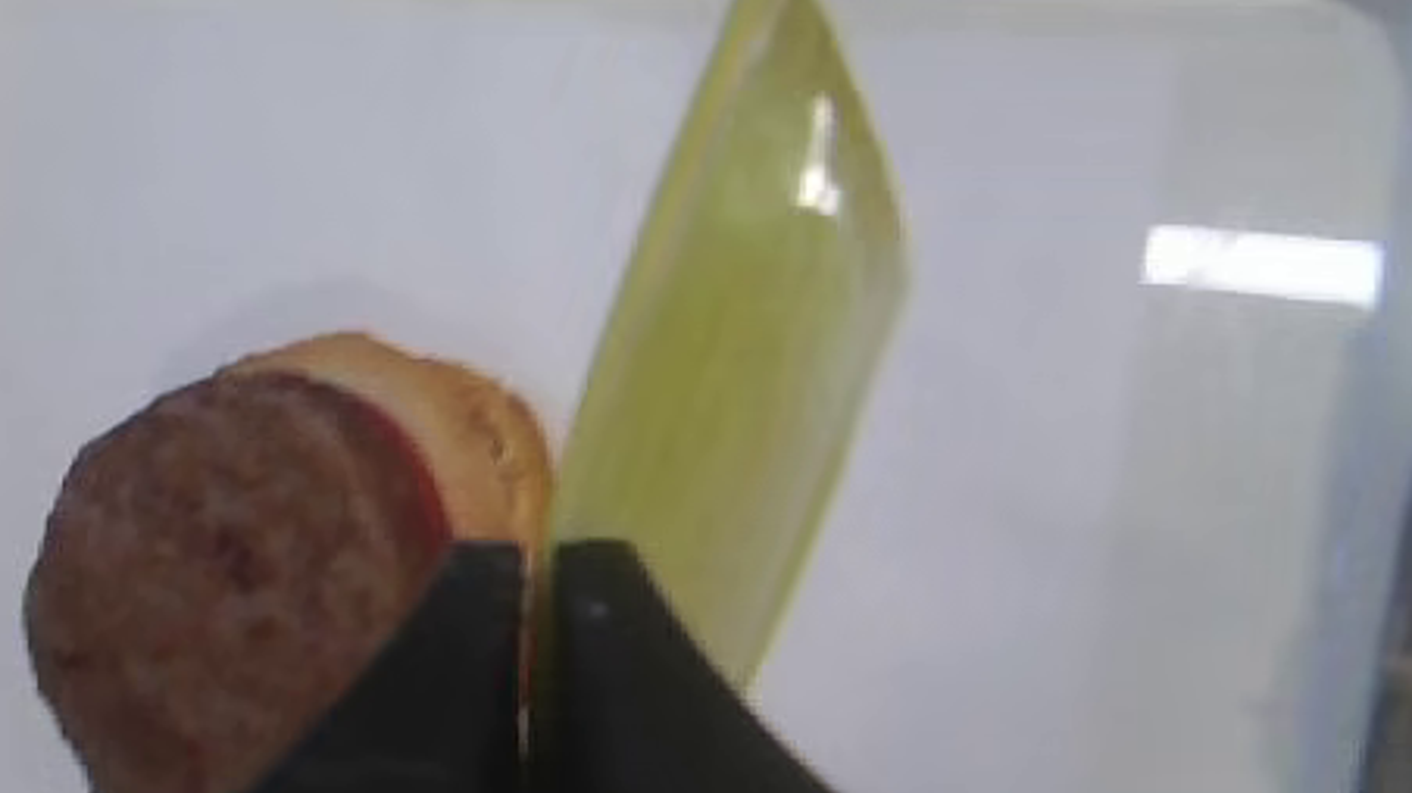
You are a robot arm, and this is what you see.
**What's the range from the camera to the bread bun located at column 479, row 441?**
The bread bun located at column 479, row 441 has a depth from the camera of 29.0 cm.

